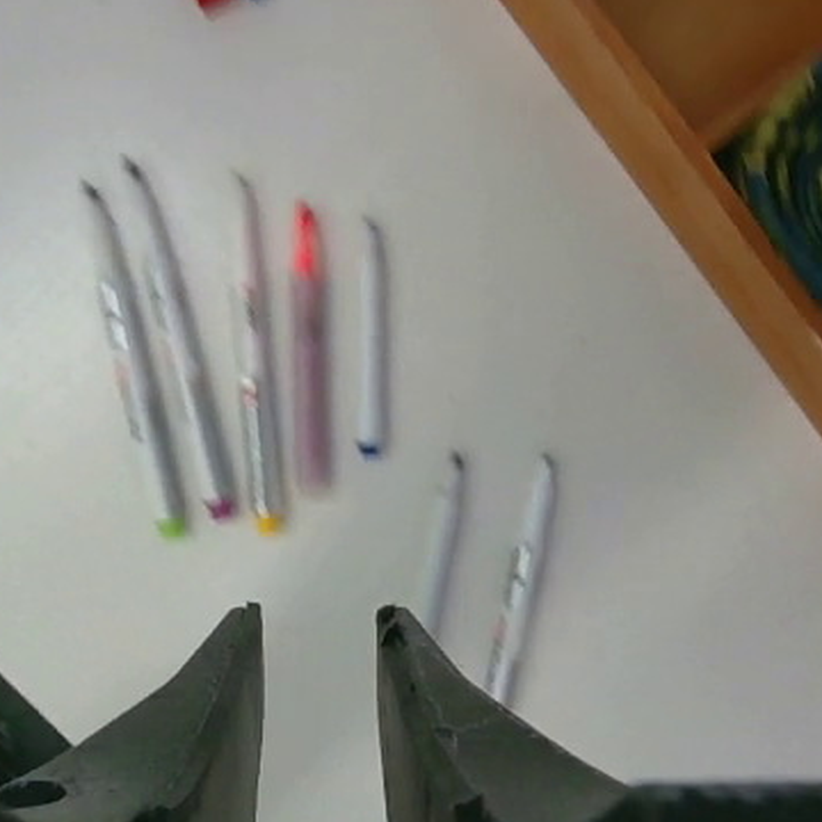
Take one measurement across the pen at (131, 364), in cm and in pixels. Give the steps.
True span ≈ 13.4 cm
Endpoints: (86, 183), (175, 537)
Span in pixels = √((175 - 86)² + (537 - 183)²) = 365 px
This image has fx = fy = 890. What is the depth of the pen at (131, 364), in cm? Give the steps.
Distance = focal length · true span / span in pixels = 890 · 13.4 / 365 = 32.7 cm
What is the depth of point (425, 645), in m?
0.122
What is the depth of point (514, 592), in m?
0.333
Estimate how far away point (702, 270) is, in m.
0.313
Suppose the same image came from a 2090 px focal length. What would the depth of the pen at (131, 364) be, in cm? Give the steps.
Distance = focal length · true span / span in pixels = 2090 · 13.4 / 365 = 76.7 cm
